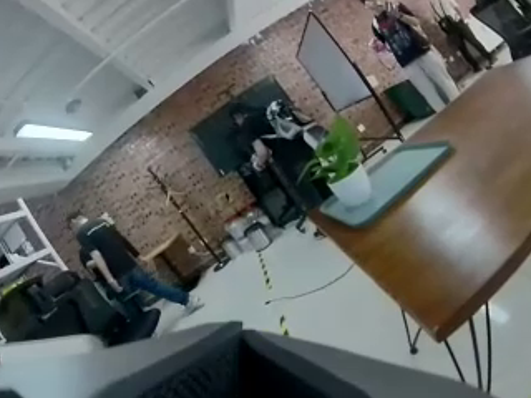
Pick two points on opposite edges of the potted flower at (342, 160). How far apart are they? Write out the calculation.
True span ~ 14.5 cm
Endpoints: (318, 144), (368, 177)
Apparent span = sqrt((368 - 318)**2 + (177 - 144)**2) = 60 px
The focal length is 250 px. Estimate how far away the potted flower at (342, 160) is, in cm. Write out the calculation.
Distance = focal length * true span / apparent span = 250 * 14.5 / 60 = 60.4 cm
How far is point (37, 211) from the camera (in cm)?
385.8
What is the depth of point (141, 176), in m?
3.717
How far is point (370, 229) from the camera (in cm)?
48.3
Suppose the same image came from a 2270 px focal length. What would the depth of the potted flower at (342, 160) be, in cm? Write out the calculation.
Distance = focal length * true span / apparent span = 2270 * 14.5 / 60 = 548.6 cm
